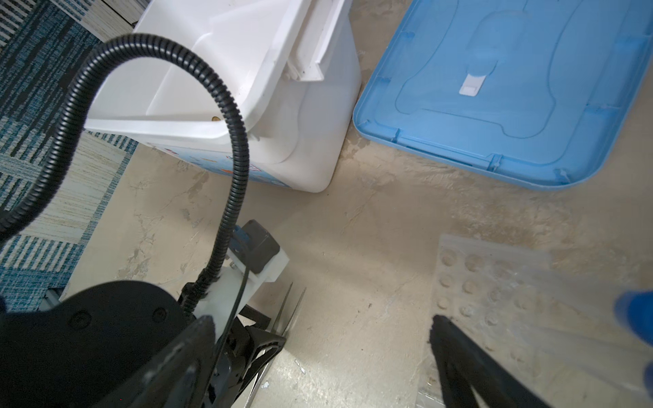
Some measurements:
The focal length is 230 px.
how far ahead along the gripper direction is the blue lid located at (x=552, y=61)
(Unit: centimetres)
21.0
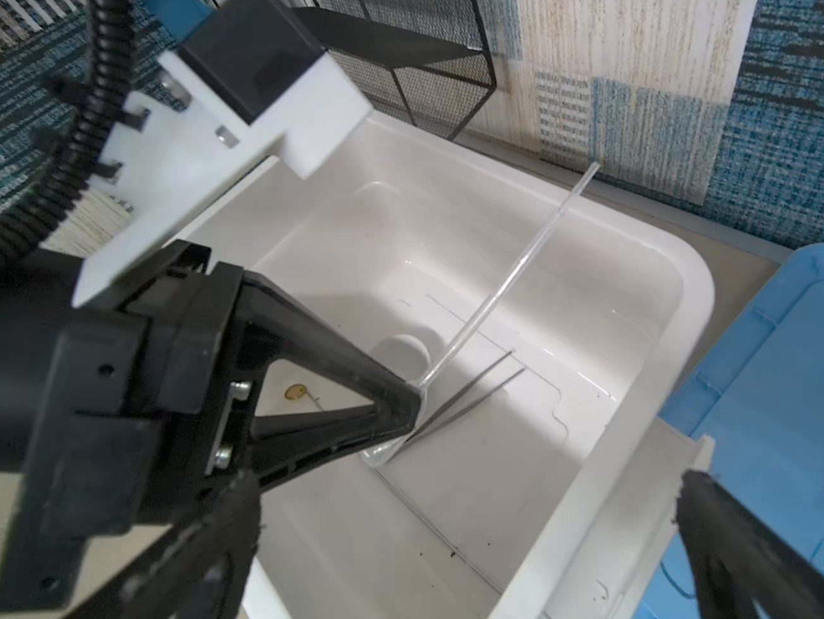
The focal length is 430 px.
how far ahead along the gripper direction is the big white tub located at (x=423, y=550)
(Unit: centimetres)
13.0
